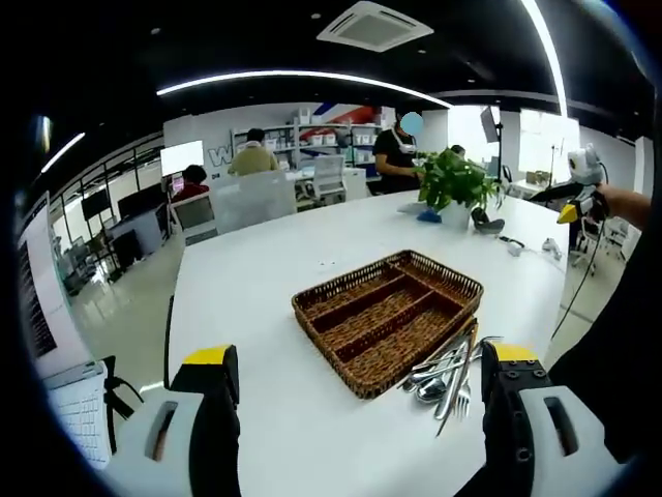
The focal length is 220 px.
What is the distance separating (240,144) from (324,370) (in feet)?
19.344

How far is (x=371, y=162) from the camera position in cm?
518.8

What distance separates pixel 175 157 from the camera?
1.990 m

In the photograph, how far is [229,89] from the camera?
326.9 cm

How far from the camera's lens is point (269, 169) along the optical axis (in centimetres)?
220.1

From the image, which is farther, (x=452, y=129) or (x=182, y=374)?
(x=452, y=129)

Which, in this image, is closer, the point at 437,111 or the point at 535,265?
the point at 535,265

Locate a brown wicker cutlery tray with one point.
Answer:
[389, 316]

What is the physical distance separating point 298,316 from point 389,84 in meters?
5.077

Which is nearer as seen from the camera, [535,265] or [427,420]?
[427,420]

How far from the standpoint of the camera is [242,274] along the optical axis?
1.963ft

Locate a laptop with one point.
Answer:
(79, 409)

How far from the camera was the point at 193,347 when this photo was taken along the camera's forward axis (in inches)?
13.30

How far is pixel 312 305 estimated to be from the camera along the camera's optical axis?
463mm

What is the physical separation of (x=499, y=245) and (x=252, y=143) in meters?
2.446

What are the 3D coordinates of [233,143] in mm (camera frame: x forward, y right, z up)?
(4402, -2986, 2815)

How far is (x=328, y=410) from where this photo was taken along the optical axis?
0.255 meters

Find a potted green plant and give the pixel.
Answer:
(455, 186)

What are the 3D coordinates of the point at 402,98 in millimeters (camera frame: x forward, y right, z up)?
(5075, 1517, 4569)

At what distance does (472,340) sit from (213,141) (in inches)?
242.41
